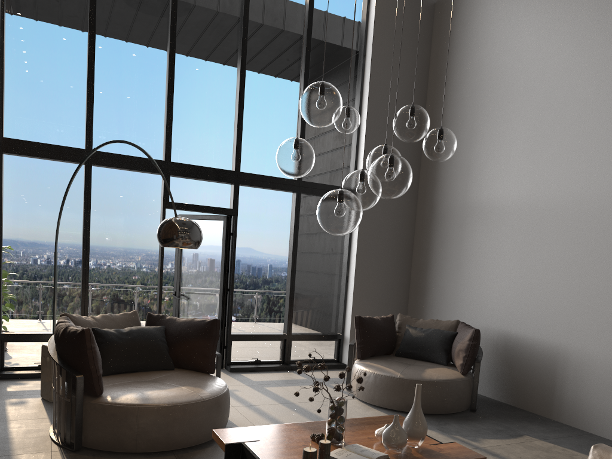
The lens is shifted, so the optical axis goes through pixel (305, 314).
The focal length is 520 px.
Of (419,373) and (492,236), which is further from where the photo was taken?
(492,236)

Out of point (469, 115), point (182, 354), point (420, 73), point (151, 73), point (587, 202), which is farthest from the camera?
point (420, 73)

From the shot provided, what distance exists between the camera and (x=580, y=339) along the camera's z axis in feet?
17.1

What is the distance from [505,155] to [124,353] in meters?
4.75

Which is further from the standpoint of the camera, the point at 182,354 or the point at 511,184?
the point at 511,184

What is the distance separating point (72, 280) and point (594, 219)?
5550 mm

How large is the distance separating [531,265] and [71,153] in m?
5.17

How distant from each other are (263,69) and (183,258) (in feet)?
8.63

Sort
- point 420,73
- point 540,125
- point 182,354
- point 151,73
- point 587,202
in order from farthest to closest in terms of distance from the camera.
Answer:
point 420,73 → point 151,73 → point 540,125 → point 587,202 → point 182,354

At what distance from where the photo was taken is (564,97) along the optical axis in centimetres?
541

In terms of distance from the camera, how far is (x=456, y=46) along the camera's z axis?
6.88m

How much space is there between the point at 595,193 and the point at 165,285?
19.9m

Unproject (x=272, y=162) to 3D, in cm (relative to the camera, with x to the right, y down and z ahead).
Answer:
(-43, -198, 681)

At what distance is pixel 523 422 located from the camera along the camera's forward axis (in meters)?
5.27

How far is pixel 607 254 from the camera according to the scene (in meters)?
4.96

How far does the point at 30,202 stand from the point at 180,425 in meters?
3.43

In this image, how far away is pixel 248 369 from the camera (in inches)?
265

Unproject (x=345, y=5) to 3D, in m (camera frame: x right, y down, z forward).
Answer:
(0.53, -4.13, 6.98)

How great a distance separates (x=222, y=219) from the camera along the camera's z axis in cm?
663

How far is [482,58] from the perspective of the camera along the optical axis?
6.46 meters

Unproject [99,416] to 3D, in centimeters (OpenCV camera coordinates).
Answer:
(-146, 72, 369)

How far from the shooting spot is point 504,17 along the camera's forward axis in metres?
6.15

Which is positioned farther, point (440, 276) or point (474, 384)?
point (440, 276)
